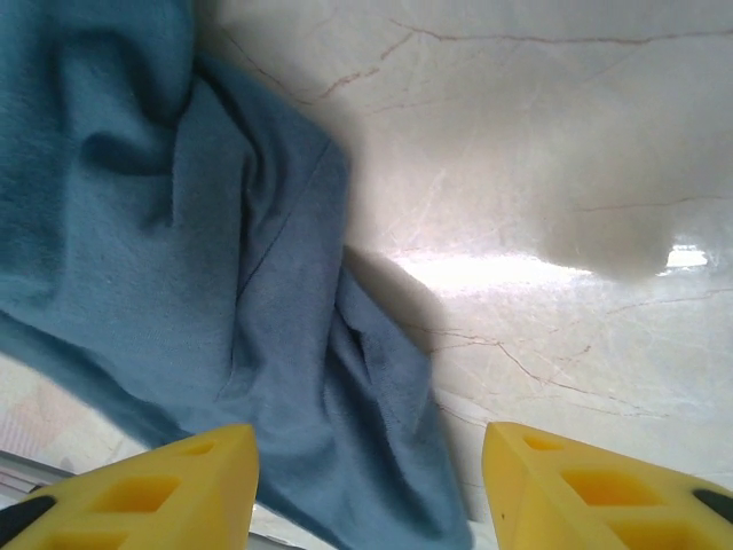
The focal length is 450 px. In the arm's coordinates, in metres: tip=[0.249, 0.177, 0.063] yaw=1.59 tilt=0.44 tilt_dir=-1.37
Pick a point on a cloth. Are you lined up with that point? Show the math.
Cloth: pixel (176, 287)
Spot straight below the gripper: (442, 309)
Offset right in the picture ~ -0.060 m
Offset up in the picture ~ 0.017 m
Picture right, in the arm's axes = (cos(yaw), sin(yaw)) = (cos(1.59), sin(1.59)) = (-0.019, 1.000)
Picture up, in the arm's axes = (-sin(yaw), cos(yaw)) = (-1.000, -0.019)
Move = offset right * picture right + offset up * picture up = -0.060 * (-0.019, 1.000) + 0.017 * (-1.000, -0.019) = (-0.016, -0.060) m
Target = tip + move = (0.249, 0.177) + (-0.016, -0.060) = (0.233, 0.117) m
Distance to move = sqrt((-0.016)**2 + (-0.060)**2) = 0.062 m
Lined up (within 0.02 m)? 0.062 >= 0.02, so no
